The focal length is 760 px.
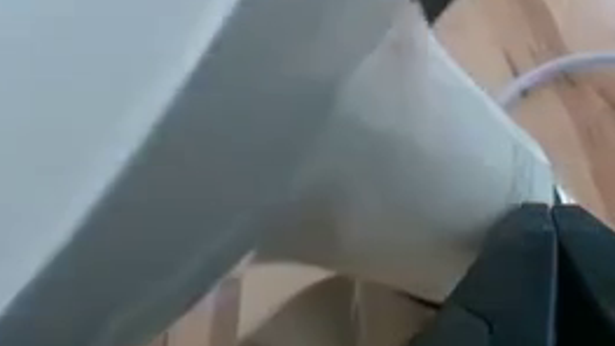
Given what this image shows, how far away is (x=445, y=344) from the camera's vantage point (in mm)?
66

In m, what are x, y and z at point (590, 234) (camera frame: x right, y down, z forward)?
(0.034, 0.008, 0.088)

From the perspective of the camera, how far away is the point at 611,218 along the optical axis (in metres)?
0.248

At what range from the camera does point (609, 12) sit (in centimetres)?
35.7

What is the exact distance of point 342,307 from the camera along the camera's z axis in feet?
0.714

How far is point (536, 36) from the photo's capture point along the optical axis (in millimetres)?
336

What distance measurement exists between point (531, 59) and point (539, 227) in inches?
9.69

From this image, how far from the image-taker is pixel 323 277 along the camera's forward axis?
0.225 metres

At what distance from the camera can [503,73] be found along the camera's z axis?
31.1 cm

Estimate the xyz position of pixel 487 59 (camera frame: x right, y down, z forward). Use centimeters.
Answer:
(7.7, -4.9, 31.8)

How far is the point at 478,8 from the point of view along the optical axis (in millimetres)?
350

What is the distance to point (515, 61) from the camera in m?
0.317

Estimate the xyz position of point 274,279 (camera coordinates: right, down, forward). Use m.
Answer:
(-0.008, 0.030, 0.225)
